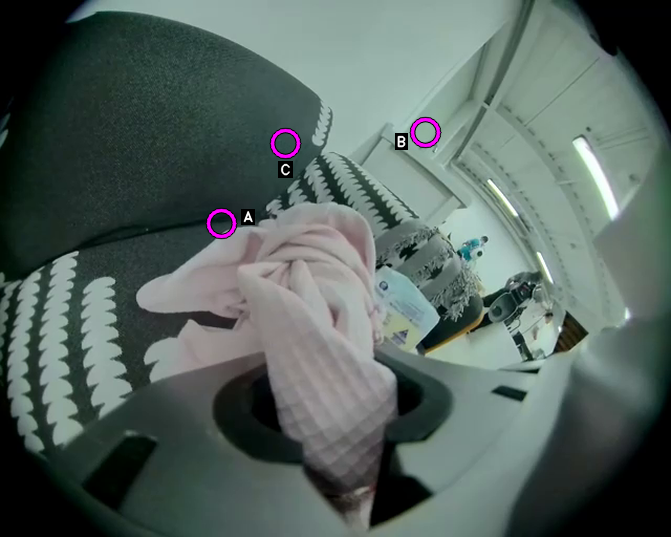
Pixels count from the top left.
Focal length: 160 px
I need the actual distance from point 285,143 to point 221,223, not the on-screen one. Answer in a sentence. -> My estimate is 19.4 cm.
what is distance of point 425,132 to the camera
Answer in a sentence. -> The depth is 120.8 cm.
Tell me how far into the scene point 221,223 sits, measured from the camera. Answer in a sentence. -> That's 25.4 cm.
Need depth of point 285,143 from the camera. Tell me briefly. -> 24.7 cm, roughly.
